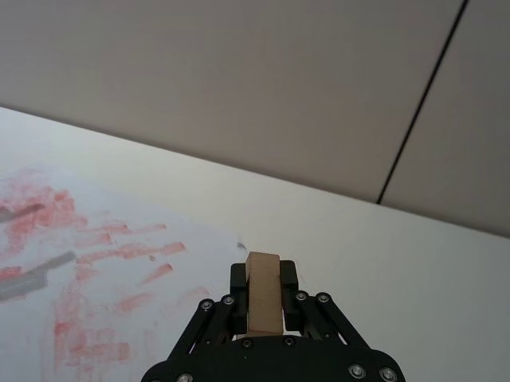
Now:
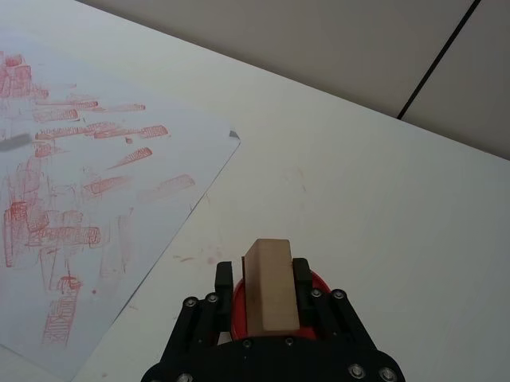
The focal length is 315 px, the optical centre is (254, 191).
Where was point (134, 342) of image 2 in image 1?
out of view
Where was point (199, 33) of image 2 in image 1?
[208, 156]
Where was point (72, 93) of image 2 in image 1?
[106, 219]
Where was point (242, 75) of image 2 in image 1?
[246, 188]
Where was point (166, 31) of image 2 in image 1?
[181, 156]
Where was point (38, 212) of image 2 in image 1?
[78, 331]
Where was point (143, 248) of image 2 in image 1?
hidden
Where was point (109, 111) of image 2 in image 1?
[136, 233]
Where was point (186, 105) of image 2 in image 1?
[199, 221]
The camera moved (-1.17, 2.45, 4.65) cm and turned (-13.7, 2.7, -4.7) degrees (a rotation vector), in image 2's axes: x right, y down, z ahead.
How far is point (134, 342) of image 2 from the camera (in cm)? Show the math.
In image 1: out of view, so can't triangulate
Depth ≈ 17.3 cm
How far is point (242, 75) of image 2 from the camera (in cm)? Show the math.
In image 1: (246, 188)
Lens distortion: small
Without the rotation = (246, 188) rotated by (13.7, -2.7, 4.7) degrees = (234, 110)
Shift in y = 110 − 75 = 35 px
Pixels from centre = 110 − 191 = -81 px
Depth = (focal length × move down − pixels from centre × move ahead) / shift = (315 × 2.45 − (-81) × 4.65) / 35 = (771.75 − (-376.65)) / 35 = 1148.4 / 35 = 32.8 cm
